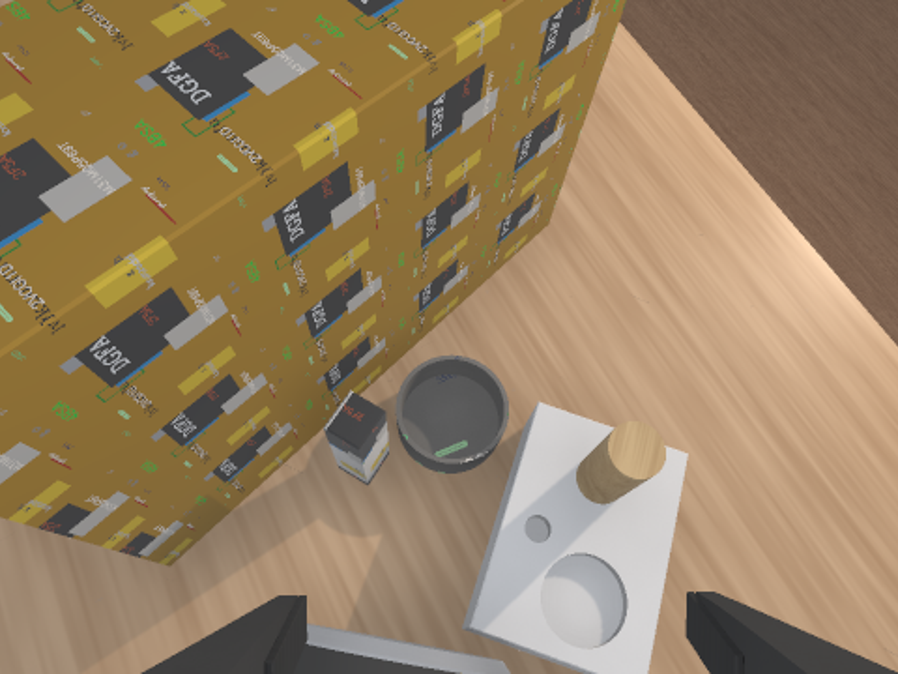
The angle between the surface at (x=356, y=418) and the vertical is 90 degrees.
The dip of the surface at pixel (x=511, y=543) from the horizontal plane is 0 degrees.
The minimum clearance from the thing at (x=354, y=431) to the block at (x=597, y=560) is 0.056 metres.
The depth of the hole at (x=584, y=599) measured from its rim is 0.006 metres.
